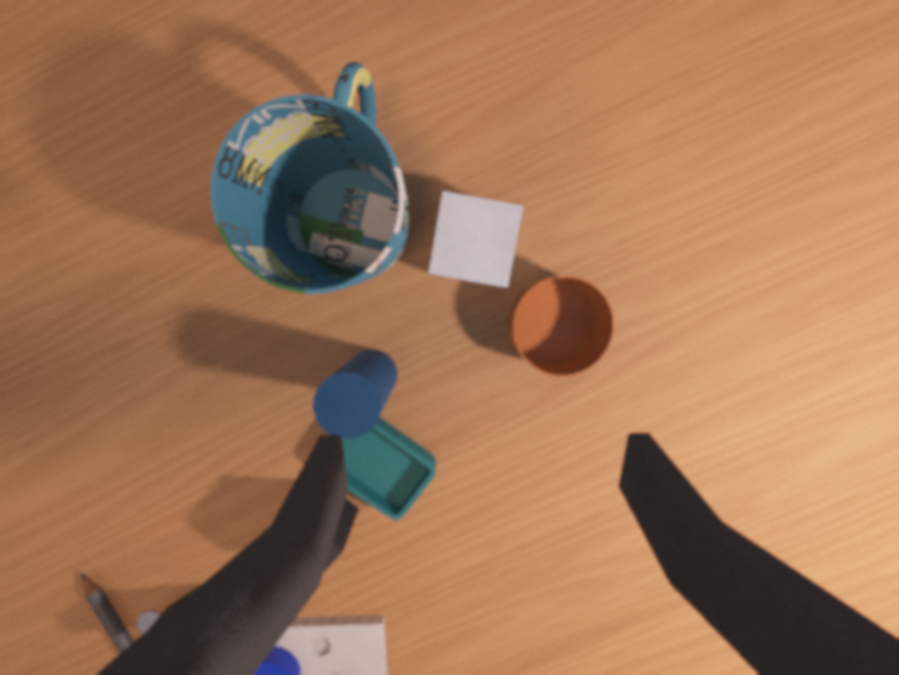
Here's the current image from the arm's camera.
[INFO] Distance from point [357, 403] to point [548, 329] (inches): 5.9
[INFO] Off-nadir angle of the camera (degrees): 7
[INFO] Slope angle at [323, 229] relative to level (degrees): 0
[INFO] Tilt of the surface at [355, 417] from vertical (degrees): 90
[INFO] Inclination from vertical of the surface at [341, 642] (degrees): 89
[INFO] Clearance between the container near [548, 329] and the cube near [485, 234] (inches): 0.5
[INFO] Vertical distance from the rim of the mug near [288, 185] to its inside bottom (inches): 3.9
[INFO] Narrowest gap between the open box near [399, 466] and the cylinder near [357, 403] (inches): 0.3
